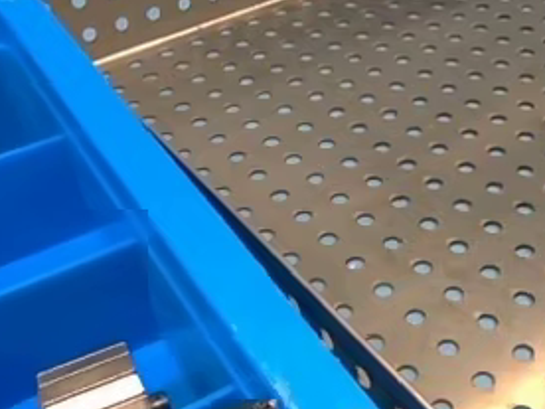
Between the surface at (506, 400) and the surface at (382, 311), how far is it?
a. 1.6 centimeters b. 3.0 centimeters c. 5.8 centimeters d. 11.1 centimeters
c
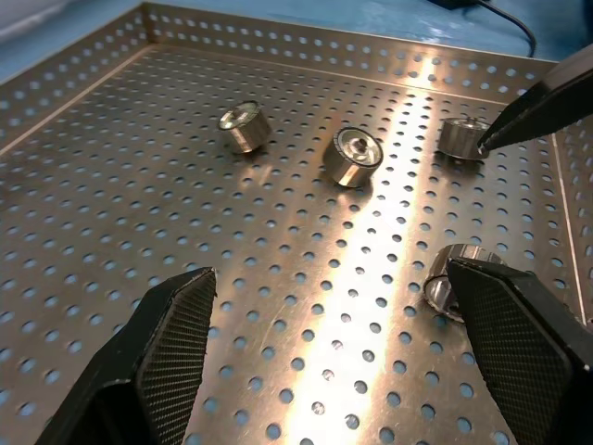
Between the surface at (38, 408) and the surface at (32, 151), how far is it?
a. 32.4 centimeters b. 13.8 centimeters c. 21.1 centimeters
c
